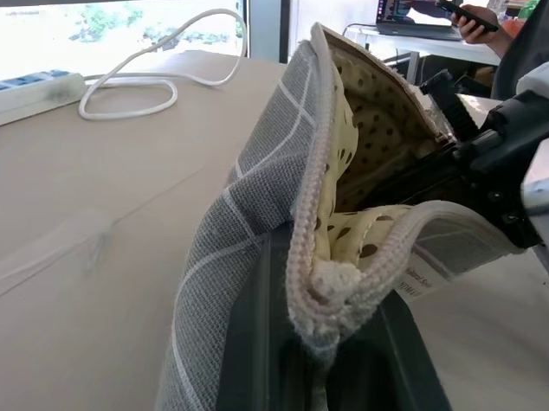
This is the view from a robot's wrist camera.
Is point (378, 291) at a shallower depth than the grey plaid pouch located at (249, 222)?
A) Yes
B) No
A) Yes
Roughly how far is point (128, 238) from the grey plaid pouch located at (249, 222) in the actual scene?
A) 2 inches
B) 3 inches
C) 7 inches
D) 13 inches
C) 7 inches
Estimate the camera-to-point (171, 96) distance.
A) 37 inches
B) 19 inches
B) 19 inches
